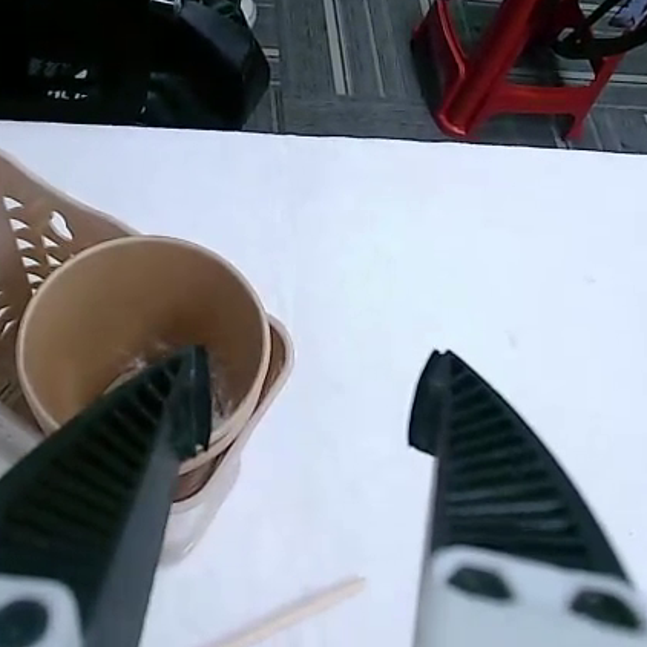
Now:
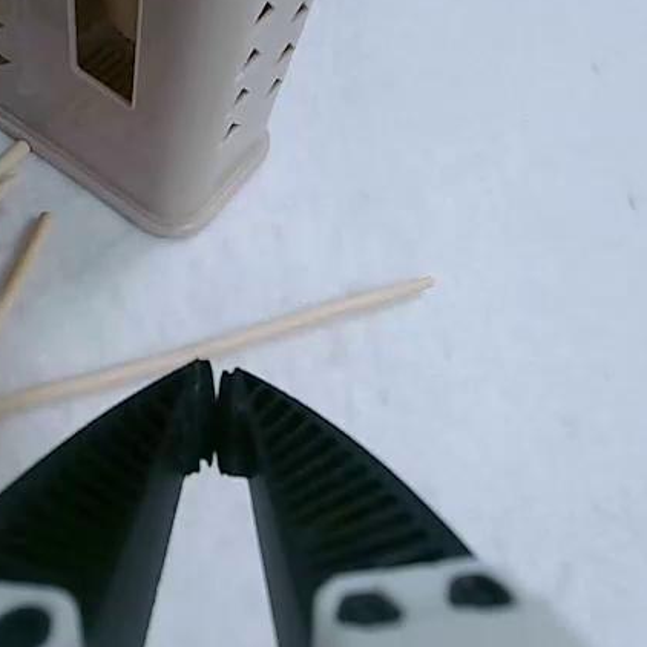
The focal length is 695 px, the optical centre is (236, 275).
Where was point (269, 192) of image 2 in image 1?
[240, 509]
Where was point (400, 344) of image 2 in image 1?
[344, 640]
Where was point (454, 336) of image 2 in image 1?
[386, 628]
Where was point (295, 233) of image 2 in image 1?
[261, 546]
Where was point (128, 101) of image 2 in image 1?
hidden
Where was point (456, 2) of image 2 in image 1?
[391, 299]
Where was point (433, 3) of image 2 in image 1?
[372, 304]
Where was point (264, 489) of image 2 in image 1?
on the gripper
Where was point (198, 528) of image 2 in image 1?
out of view
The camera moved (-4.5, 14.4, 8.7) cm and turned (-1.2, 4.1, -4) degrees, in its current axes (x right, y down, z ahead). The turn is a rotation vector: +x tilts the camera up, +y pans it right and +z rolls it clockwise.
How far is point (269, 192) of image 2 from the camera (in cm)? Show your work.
Match in image 1: (240, 509)
Lens distortion: small
Corrected for the turn = (240, 509) rotated by (1.2, -4.1, 4) degrees = (175, 492)
Disparity in y = 492 - 192 = 300 px
Pixels from centre = 492 - 275 = 217 px
Depth = (focal length * move down - pixels from centre * move ahead) / disparity = (695 * 14.4 - 217 * 8.7) / 300 = (10008 - 1887.9) / 300 = 8120.1 / 300 = 27.1 cm
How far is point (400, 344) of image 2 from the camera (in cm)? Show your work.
Match in image 1: (344, 640)
Lens distortion: small
Corrected for the turn = (344, 640) rotated by (1.2, -4.1, 4) degrees = (268, 624)
Disparity in y = 624 - 344 = 280 px
Pixels from centre = 624 - 275 = 349 px
Depth = (focal length * move down - pixels from centre * move ahead) / disparity = (695 * 14.4 - 349 * 8.7) / 280 = (10008 - 3036.3) / 280 = 6971.7 / 280 = 24.9 cm
